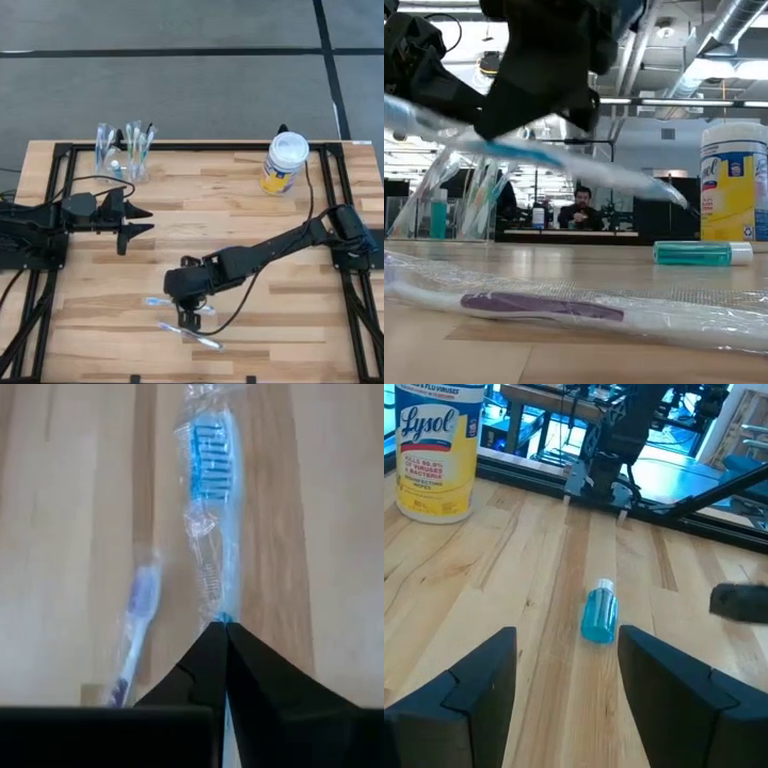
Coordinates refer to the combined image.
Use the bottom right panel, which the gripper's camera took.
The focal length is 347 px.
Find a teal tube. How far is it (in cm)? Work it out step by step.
Location: (600, 612)
Endpoints: (584, 608), (616, 613)
Span in pixels = √((616 − 584)² + (613 − 608)²) = 32 px
True span ≈ 3.5 cm
Distance = focal length × true span ÷ span in pixels = 347 × 3.5 ÷ 32 = 38.0 cm
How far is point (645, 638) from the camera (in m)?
0.095
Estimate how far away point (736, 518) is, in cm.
71.3
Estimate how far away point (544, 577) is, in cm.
43.2
